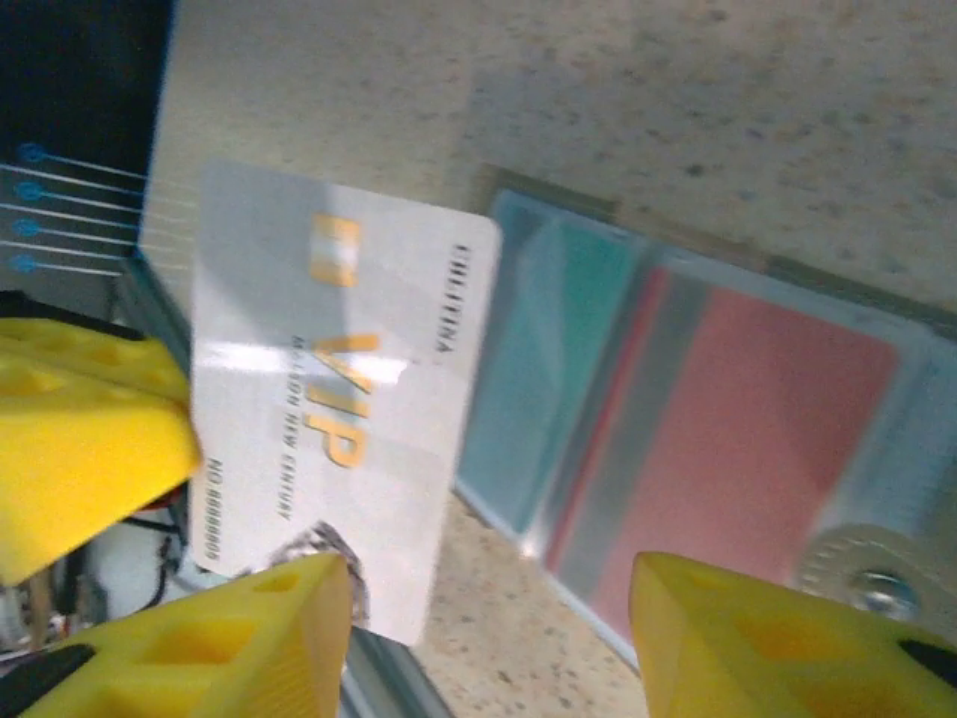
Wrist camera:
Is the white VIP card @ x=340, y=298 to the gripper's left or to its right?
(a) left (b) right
a
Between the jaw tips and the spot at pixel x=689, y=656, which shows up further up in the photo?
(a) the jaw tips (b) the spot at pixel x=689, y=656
a
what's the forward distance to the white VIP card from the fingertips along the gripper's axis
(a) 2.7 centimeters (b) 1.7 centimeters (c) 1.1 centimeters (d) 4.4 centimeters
a
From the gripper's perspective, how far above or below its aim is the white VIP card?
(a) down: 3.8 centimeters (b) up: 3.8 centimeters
b
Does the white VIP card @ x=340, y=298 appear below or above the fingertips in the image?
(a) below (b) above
b
